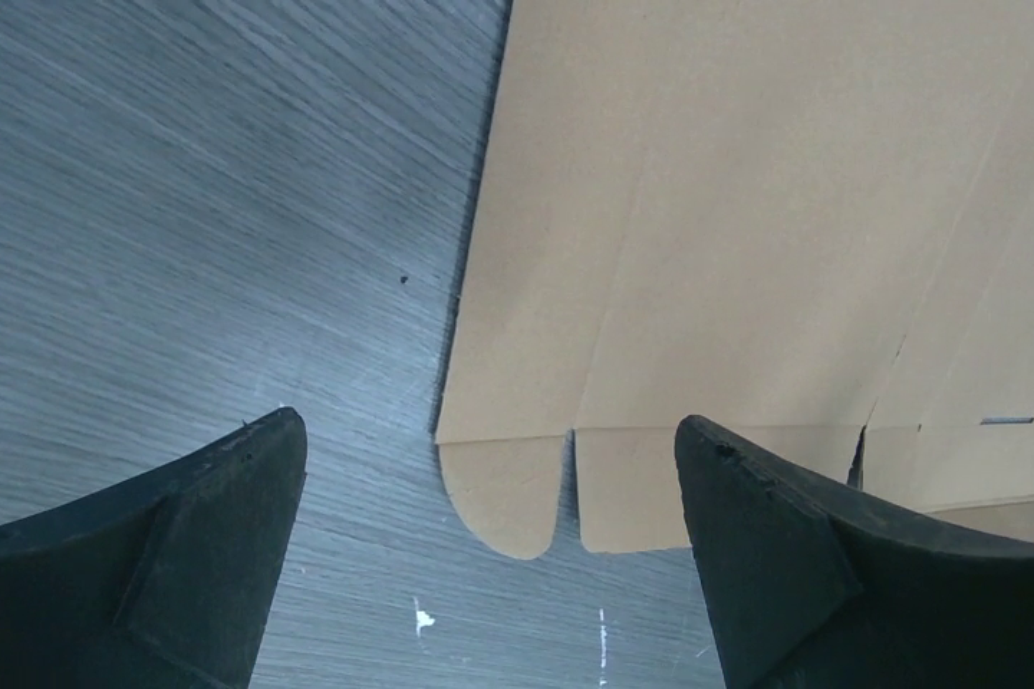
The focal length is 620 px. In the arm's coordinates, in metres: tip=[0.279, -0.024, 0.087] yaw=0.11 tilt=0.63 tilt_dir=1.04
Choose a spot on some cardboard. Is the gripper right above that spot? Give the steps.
Cardboard: at (787, 251)
Spot straight below the gripper: (402, 325)
Offset right in the picture ≈ 0.171 m
Offset up in the picture ≈ 0.011 m
Picture right, in the arm's axes = (cos(yaw), sin(yaw)) = (cos(0.11), sin(0.11)) = (0.994, 0.110)
Picture up, in the arm's axes = (-sin(yaw), cos(yaw)) = (-0.110, 0.994)
Move = offset right × picture right + offset up × picture up = 0.171 × (0.994, 0.110) + 0.011 × (-0.110, 0.994) = (0.169, 0.030) m
Target = tip + move = (0.279, -0.024) + (0.169, 0.030) = (0.448, 0.006) m
Distance to move = √(0.169² + 0.030²) = 0.172 m
Lined up (within 0.02 m)? 0.172 ≥ 0.02, so no
